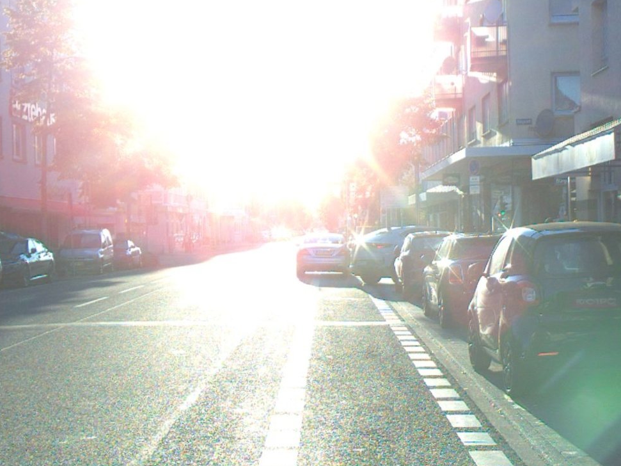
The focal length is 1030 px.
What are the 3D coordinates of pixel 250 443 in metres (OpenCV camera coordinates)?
(-0.44, 1.48, 7.77)

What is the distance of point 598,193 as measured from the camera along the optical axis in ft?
81.6

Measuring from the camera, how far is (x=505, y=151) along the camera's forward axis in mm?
33469

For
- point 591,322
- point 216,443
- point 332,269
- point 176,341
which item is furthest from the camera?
point 332,269

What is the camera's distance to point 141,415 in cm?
901

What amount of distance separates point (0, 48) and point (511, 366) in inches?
1550

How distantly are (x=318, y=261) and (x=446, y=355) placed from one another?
70.4 ft

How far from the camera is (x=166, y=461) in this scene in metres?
7.23

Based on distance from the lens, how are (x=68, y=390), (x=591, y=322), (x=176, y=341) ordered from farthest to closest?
1. (x=176, y=341)
2. (x=68, y=390)
3. (x=591, y=322)

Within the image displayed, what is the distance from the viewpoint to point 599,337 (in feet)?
30.3

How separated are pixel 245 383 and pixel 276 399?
1.12 meters

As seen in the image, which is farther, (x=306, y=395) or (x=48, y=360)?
(x=48, y=360)

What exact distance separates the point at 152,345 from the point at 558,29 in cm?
2443

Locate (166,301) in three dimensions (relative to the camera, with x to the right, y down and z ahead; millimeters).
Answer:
(-3030, 1386, 22538)

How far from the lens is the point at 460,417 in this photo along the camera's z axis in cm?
870

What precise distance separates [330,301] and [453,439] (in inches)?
582

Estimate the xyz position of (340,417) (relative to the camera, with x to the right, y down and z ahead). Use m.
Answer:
(0.26, 1.48, 8.77)

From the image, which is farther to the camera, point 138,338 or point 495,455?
point 138,338

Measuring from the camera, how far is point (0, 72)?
45041 millimetres

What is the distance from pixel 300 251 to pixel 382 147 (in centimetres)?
490

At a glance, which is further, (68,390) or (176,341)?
(176,341)

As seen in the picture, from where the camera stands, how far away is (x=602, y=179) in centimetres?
2455

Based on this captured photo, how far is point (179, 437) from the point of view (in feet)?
26.5
